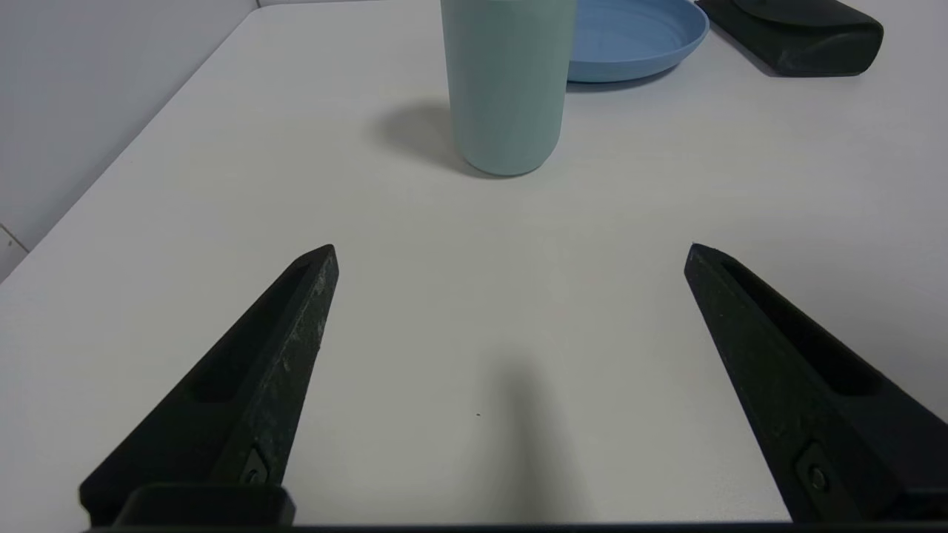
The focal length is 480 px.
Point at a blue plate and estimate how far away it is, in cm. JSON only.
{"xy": [637, 38], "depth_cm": 42.7}
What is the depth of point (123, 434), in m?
0.187
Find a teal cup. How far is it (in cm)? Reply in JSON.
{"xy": [508, 35], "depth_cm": 22.7}
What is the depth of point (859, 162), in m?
0.294
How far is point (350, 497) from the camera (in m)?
0.166
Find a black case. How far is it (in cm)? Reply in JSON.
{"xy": [811, 38], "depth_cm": 36.2}
